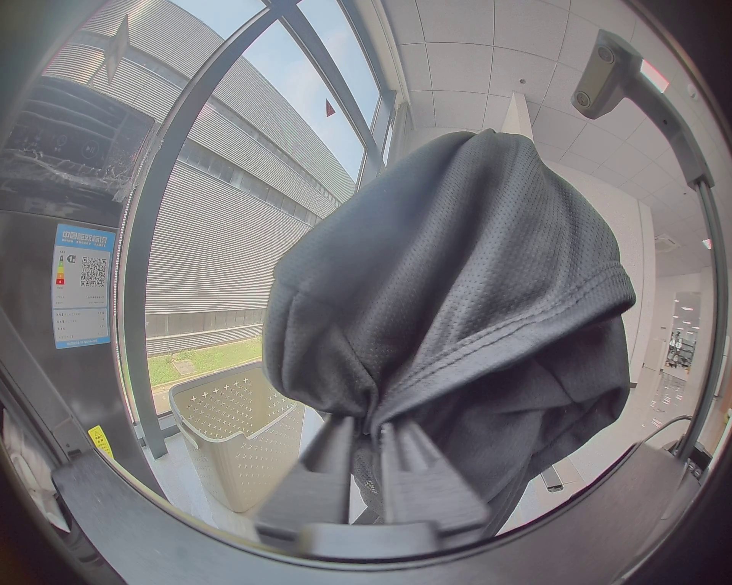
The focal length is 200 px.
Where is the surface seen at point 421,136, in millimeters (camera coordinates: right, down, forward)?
(652, -1801, 1878)

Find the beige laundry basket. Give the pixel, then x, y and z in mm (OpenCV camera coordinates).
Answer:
[237, 427], at (-463, 491, 552)

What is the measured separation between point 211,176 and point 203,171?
0.04 metres

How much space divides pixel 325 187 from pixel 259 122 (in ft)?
1.83

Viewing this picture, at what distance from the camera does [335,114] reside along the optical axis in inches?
37.51

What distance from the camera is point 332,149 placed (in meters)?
1.05

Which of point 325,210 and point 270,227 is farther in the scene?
point 325,210

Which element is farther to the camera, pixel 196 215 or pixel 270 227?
pixel 270 227

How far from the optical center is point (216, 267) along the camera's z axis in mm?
645

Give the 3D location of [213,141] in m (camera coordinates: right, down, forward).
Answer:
(-0.523, -0.521, 0.472)

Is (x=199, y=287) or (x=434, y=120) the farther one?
(x=434, y=120)

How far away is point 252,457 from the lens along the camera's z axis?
1.182ft

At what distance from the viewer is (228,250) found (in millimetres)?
679

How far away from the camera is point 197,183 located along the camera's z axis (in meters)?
0.48

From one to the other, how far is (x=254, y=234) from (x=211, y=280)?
0.887 ft

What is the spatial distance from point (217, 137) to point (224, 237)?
0.37m

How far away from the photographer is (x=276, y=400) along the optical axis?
66.9cm

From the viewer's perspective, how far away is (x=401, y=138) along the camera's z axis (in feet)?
5.18

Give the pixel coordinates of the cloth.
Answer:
(458, 305)
